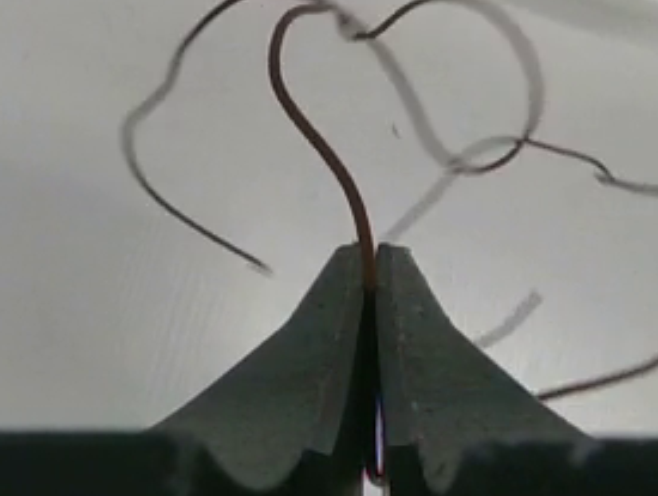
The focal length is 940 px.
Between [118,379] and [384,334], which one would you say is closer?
[384,334]

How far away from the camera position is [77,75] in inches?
17.03

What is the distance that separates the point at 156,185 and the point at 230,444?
1.220 ft

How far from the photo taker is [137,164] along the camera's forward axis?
1.425ft

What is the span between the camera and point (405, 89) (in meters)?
0.453

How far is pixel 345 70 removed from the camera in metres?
0.450

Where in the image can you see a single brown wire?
[297,111]

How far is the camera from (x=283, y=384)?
8.9 cm

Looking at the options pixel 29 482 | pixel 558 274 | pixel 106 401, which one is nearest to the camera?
pixel 29 482

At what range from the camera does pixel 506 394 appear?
0.285ft

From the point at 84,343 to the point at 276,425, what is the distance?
36.6 centimetres

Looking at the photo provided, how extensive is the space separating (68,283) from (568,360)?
239mm

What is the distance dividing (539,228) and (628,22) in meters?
0.119

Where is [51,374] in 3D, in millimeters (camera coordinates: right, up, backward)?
(-125, -56, -425)

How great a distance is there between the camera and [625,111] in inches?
18.42

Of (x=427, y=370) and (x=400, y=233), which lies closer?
(x=427, y=370)

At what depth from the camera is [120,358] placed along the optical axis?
1.408 ft

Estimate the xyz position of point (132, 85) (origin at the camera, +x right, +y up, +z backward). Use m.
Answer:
(-0.095, 0.076, -0.436)
